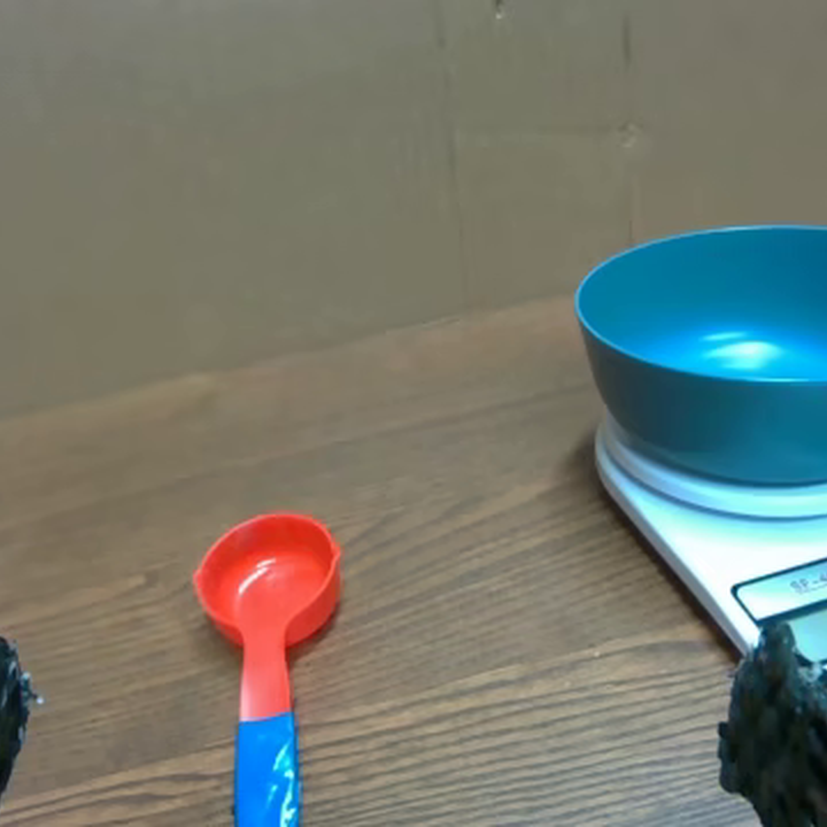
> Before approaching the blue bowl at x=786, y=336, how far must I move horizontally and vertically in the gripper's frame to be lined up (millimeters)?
right: 213 and down: 65
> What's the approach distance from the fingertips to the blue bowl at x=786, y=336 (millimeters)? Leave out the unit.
306
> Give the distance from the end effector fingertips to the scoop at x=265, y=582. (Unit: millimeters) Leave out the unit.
264
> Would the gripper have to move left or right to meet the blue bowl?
right
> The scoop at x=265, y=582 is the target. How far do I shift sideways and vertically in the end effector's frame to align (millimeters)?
left: 57 and down: 152
